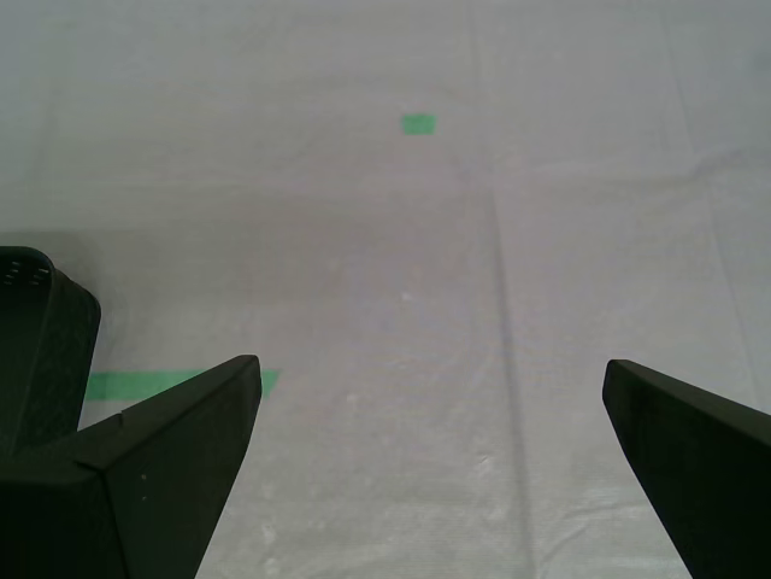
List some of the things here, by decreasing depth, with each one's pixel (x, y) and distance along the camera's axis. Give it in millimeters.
- green tape strip: [418, 123]; 386 mm
- green tape strip: [125, 385]; 316 mm

